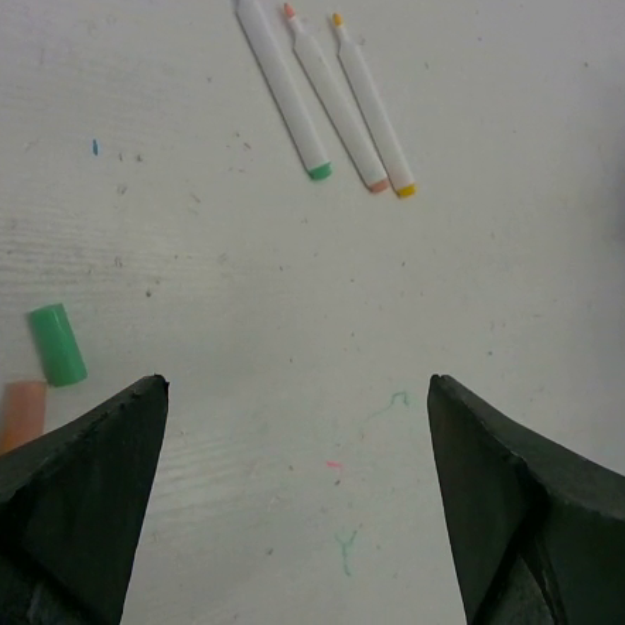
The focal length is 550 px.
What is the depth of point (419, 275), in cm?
34.9
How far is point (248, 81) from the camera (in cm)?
27.3
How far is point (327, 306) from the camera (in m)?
0.299
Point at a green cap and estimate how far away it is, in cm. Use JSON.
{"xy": [54, 338], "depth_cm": 20.4}
